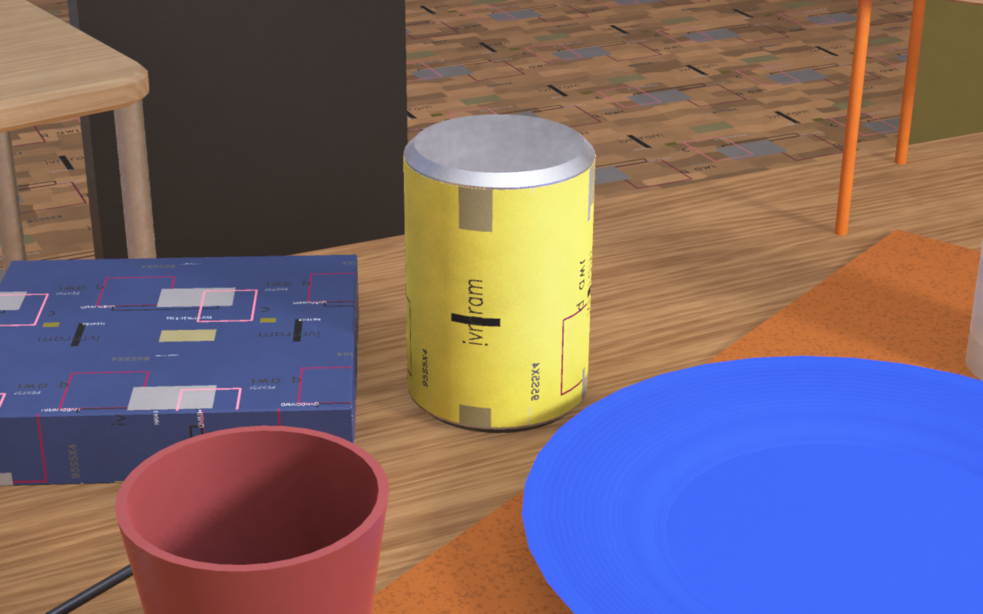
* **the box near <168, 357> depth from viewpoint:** 65 centimetres.
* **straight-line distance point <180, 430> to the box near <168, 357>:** 5 centimetres.
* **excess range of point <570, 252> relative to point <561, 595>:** 10 centimetres.
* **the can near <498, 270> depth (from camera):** 62 centimetres.
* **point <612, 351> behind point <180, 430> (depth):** 11 centimetres.
